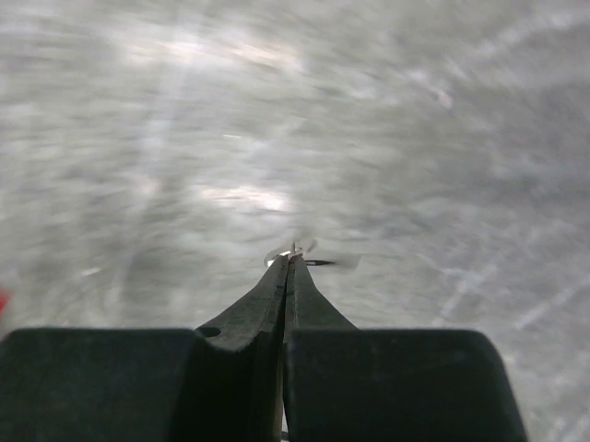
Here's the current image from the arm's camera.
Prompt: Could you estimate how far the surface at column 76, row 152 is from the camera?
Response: That's 26.0 cm.

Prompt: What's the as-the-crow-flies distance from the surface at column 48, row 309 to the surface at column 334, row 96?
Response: ~30.9 cm

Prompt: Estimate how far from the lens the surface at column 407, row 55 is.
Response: Its depth is about 19.8 cm.

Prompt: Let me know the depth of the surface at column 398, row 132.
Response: 21.3 cm from the camera.

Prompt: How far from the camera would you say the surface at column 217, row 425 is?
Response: The depth is 4.4 cm.

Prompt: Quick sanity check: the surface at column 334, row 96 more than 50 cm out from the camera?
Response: No.

